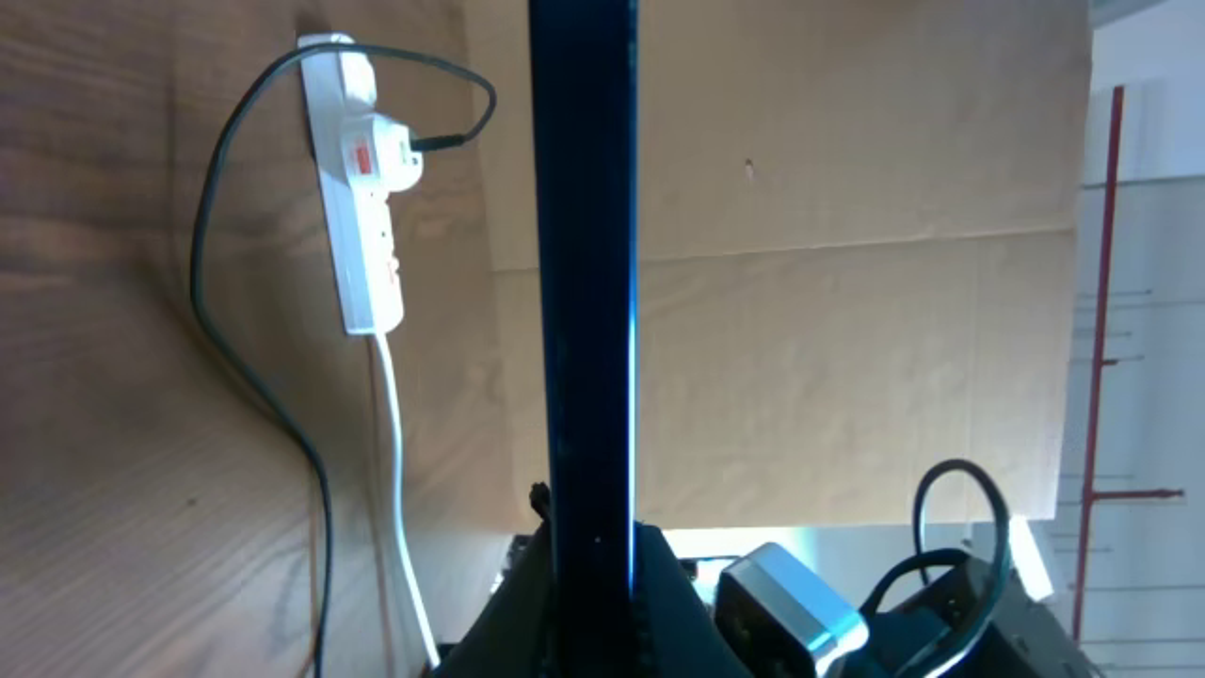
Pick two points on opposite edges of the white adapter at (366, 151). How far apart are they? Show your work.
Real span ≈ 19.4 cm
Opposite edges: (350, 54), (396, 325)
Span in pixels = √((396 − 350)² + (325 − 54)²) = 275 px
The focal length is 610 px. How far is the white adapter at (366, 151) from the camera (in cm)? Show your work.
Distance = focal length × real span ÷ span in pixels = 610 × 19.4 ÷ 275 = 43.0 cm
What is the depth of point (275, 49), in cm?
38.2
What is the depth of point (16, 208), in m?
0.22
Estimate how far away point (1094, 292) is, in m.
3.07
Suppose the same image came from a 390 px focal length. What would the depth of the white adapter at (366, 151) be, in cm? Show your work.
Distance = focal length × real span ÷ span in pixels = 390 × 19.4 ÷ 275 = 27.5 cm
